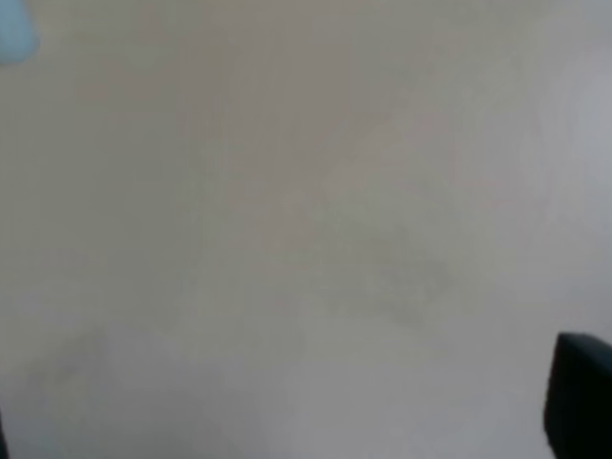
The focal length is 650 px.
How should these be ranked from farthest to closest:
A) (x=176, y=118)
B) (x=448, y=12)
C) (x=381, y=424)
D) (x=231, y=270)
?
(x=448, y=12) → (x=176, y=118) → (x=231, y=270) → (x=381, y=424)

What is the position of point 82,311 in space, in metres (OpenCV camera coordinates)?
(-0.143, 0.053, 0.422)

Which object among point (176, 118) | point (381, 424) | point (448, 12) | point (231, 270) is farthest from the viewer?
point (448, 12)

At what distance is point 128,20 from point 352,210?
0.289 meters

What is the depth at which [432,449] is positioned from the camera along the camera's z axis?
1.196 ft

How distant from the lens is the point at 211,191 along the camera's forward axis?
1.567 ft

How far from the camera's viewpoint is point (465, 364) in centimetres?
39.4

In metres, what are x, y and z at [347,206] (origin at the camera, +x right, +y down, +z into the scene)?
(0.030, -0.016, 0.467)

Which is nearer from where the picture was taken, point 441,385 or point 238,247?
point 441,385

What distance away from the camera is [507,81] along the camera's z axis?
537 millimetres

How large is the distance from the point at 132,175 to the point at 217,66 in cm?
13.1

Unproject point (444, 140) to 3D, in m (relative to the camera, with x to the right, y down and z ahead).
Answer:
(0.106, -0.068, 0.501)

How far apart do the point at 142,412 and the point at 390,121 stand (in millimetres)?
283

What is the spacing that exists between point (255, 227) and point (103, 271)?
0.105 meters

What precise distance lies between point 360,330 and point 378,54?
0.263 meters

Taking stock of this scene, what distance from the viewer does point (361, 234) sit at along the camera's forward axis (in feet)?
1.483

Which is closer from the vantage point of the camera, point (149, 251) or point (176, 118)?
point (149, 251)

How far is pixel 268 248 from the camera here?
44.8cm

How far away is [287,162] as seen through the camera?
1.618 ft

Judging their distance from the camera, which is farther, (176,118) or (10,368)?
(176,118)

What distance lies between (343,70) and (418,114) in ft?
0.255

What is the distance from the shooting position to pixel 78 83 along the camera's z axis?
21.58 inches

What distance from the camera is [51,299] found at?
429 millimetres
